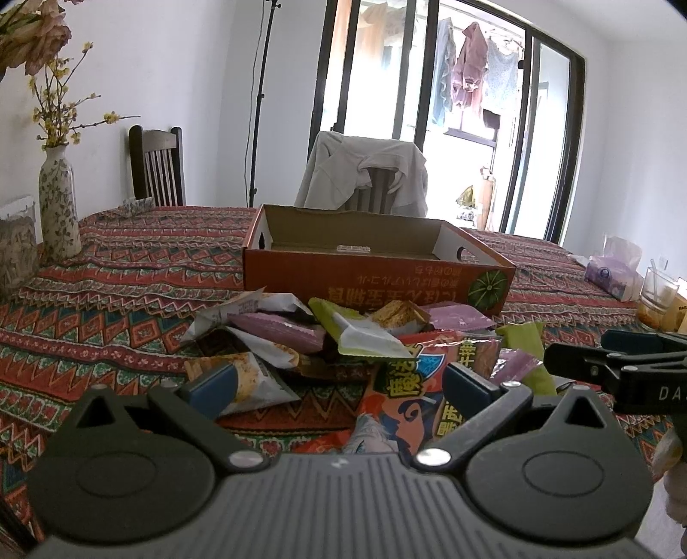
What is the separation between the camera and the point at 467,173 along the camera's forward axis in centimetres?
375.1

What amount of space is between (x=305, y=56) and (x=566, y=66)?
2.391 m

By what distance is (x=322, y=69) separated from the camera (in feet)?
5.732

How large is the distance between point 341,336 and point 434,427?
3.27 inches

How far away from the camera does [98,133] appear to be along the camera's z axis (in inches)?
22.10

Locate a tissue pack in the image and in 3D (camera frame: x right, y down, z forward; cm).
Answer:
[614,271], at (61.9, -3.4, 53.1)

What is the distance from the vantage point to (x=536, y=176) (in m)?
2.366

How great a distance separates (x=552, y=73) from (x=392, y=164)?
247.5 cm

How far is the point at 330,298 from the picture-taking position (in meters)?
0.341

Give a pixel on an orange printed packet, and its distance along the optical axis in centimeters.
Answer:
(412,396), 19.6 centimeters

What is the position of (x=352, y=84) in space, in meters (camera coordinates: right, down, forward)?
(0.072, -1.370, 1.876)

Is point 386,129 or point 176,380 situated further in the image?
point 386,129

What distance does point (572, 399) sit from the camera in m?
0.071

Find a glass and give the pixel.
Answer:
(657,297)

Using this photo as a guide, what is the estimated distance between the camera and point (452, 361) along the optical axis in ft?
0.659

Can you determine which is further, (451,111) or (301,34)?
(451,111)

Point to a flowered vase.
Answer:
[58, 207]

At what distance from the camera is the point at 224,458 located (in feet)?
0.187

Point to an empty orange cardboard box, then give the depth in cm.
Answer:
[378,275], 33.6 cm

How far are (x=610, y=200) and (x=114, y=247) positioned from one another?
3.420 m

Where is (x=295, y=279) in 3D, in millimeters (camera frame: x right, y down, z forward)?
(-47, -7, 325)

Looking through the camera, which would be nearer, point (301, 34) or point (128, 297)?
point (128, 297)

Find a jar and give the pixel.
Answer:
[15,254]
